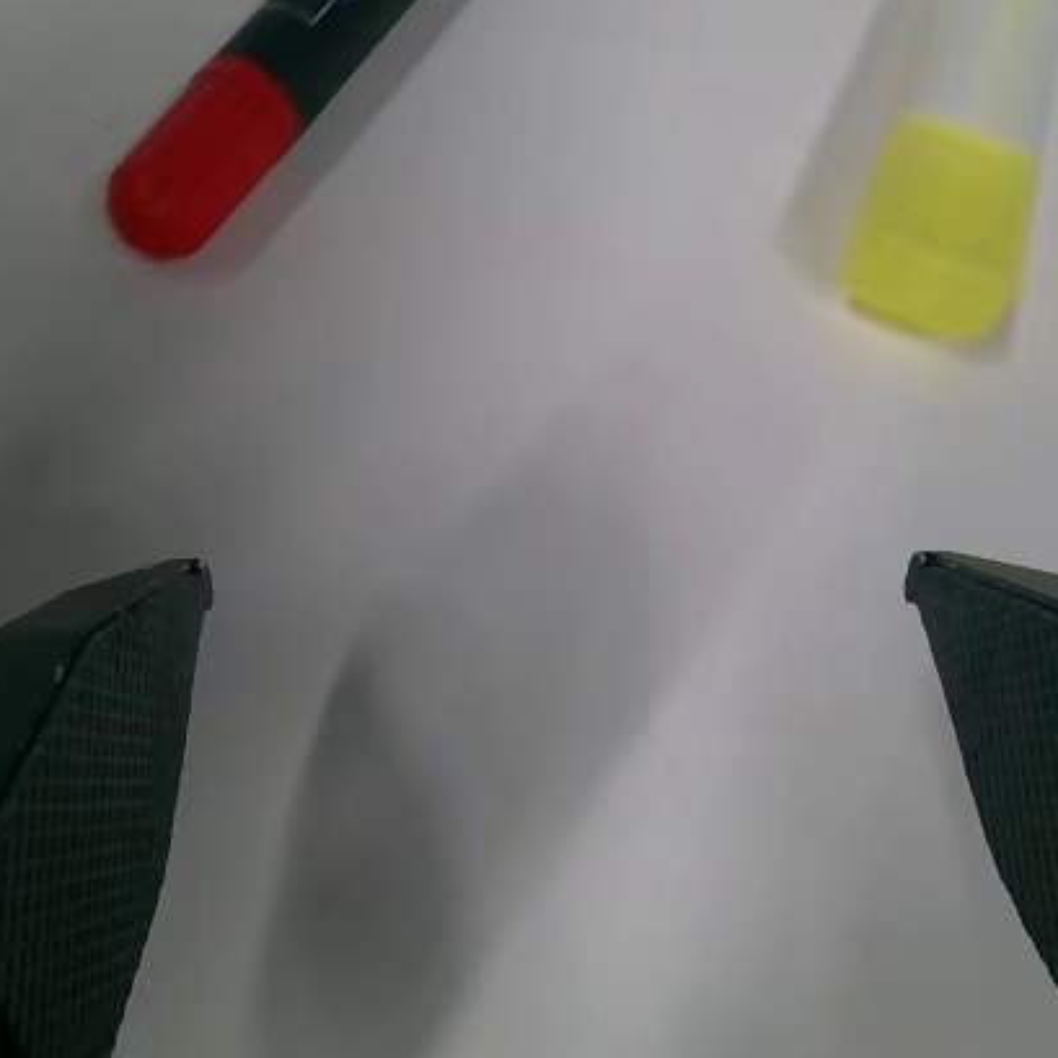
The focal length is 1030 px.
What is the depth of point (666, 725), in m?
0.132
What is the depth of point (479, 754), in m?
0.128
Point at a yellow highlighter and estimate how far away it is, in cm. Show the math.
Location: (935, 267)
Opposite edges: (904, 117), (1035, 157)
Size in pixels = √((1035 - 904)² + (157 - 117)²) = 137 px
Physical size ≈ 2.1 cm
Distance from the camera = focal length × physical size / size in pixels = 1030 × 2.1 / 137 = 15.8 cm
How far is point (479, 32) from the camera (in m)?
0.177
